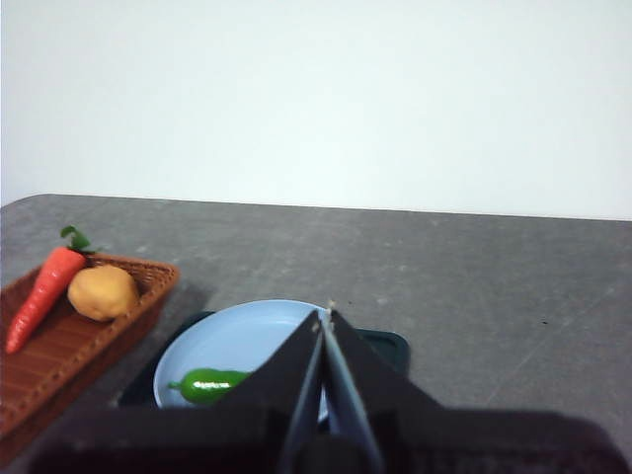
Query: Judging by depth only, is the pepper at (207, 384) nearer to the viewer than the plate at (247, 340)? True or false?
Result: True
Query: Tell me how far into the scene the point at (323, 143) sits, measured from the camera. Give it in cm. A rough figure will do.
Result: 78 centimeters
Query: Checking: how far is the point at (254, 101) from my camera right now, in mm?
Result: 776 millimeters
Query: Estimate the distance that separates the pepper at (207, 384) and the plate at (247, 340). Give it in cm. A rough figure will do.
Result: 9 centimeters
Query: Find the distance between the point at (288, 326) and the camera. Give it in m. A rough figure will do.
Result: 0.51 meters
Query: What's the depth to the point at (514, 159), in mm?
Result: 713 millimeters
